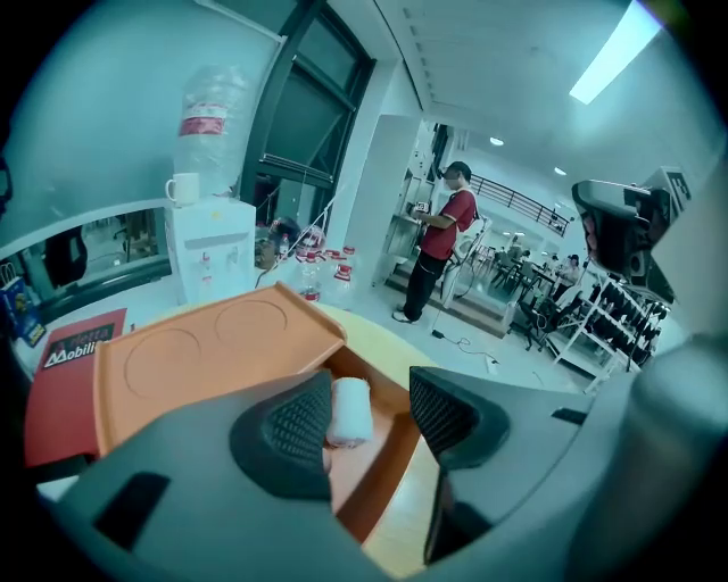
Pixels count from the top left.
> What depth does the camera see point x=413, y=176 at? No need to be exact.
150 centimetres
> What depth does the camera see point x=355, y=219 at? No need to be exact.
162 centimetres
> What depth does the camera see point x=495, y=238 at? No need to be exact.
621 centimetres
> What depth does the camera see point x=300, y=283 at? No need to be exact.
117 centimetres
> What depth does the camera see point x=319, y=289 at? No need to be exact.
114 centimetres
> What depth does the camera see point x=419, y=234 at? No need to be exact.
179 centimetres
